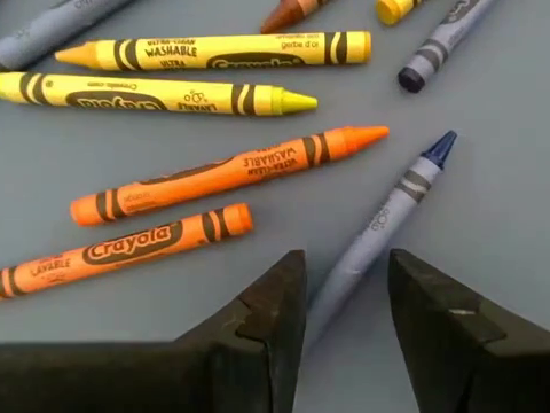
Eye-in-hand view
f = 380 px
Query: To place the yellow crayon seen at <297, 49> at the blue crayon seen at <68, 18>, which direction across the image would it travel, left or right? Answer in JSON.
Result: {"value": "left"}
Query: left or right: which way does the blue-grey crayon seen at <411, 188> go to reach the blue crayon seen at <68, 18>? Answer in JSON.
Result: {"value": "left"}
